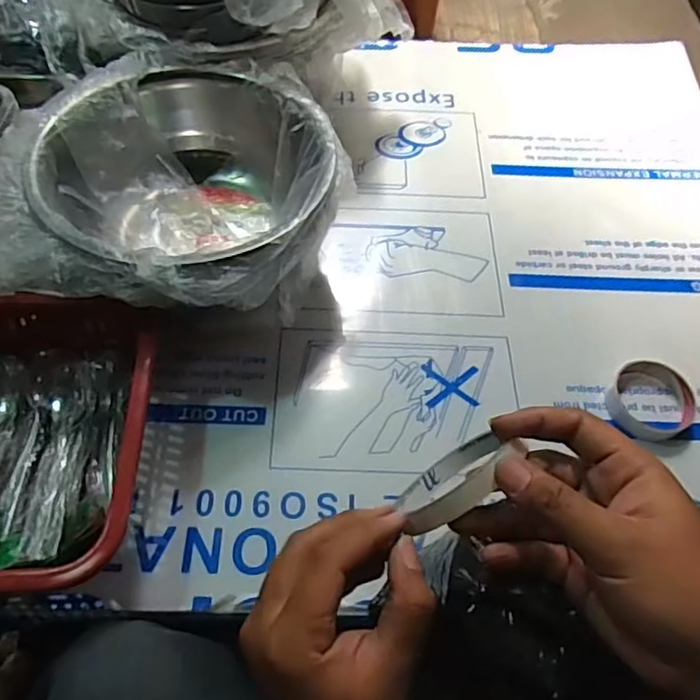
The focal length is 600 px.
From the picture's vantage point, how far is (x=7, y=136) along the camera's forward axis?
1.897 feet

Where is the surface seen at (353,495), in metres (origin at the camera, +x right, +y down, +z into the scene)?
(0.003, 0.133, 0.547)

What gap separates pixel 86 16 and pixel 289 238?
393 mm

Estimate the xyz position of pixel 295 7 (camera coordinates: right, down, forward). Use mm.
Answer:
(-56, -352, 613)

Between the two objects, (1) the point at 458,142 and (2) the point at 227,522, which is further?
(1) the point at 458,142

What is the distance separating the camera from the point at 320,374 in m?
0.610

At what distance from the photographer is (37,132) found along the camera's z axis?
22.46 inches

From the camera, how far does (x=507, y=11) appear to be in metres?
1.747

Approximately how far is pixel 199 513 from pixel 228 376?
13.9cm

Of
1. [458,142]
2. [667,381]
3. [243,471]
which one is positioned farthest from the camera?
[458,142]

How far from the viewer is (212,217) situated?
660 millimetres

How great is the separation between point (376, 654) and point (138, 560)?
0.999 ft

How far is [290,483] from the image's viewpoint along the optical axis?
0.549 metres

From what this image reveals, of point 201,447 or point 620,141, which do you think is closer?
point 201,447

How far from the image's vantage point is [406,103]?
836 millimetres

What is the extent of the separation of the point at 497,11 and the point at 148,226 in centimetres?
154.0

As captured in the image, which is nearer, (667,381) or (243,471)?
(243,471)

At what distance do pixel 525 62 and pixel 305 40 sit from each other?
1.244 ft

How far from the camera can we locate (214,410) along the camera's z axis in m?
0.583

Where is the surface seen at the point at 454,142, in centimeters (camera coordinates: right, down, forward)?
(13.9, -27.8, 79.8)

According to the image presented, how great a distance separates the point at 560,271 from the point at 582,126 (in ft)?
0.892

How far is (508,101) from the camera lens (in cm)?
85.9

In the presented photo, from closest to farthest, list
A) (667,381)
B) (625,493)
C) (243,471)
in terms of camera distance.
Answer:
(625,493)
(243,471)
(667,381)
